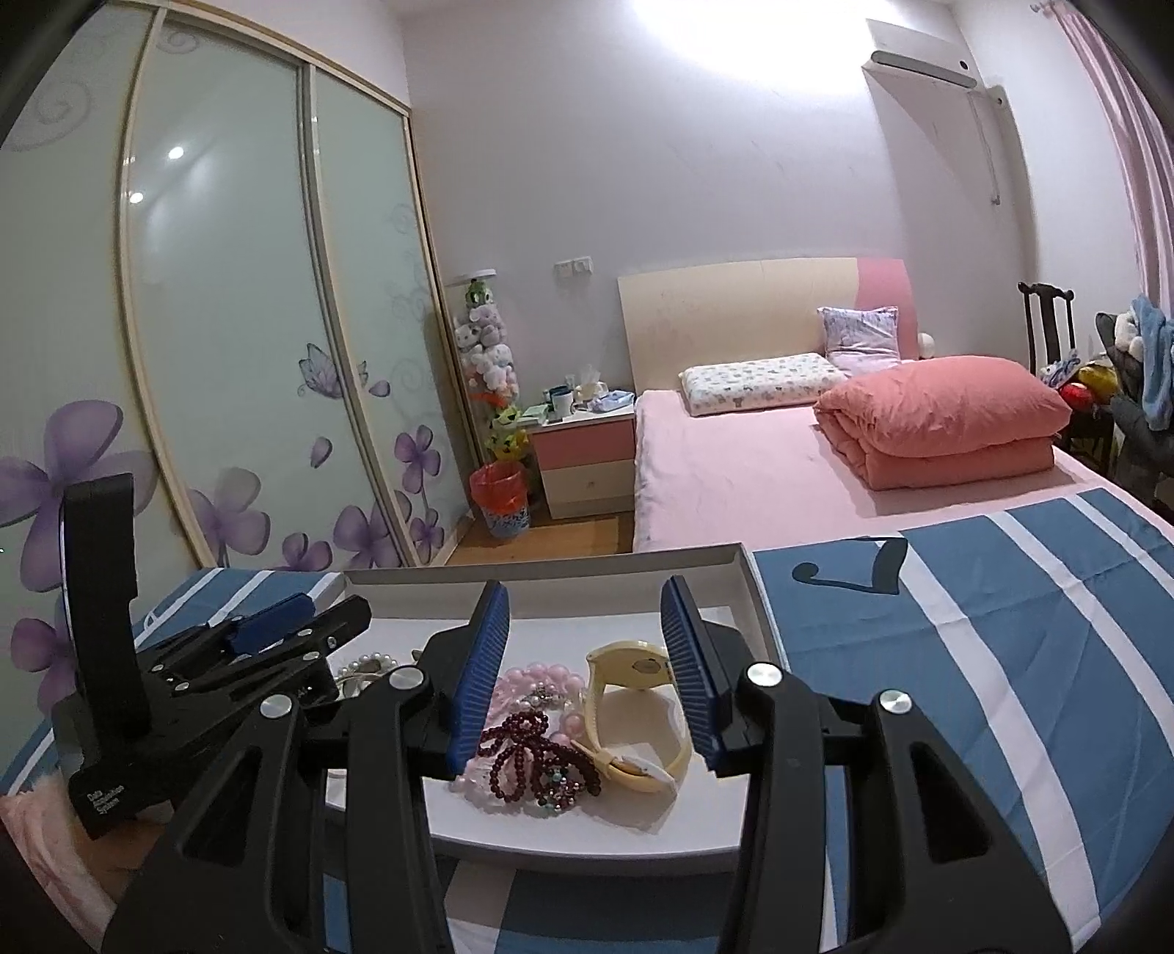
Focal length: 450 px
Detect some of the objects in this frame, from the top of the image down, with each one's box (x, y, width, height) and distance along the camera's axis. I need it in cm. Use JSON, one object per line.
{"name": "white patterned pillow", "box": [818, 307, 84, 69], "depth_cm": 172.6}
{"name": "white patterned pillow", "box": [680, 353, 167, 64], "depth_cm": 159.8}
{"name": "white nightstand", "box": [530, 405, 105, 114], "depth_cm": 197.0}
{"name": "red trash bin", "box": [469, 461, 60, 78], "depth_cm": 195.8}
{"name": "white tray", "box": [330, 547, 448, 326], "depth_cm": 31.1}
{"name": "cream wristwatch", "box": [573, 641, 120, 152], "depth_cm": 21.7}
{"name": "pearl bracelet", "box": [335, 653, 63, 46], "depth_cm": 25.7}
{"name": "dark red bead bracelet", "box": [478, 711, 123, 101], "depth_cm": 17.4}

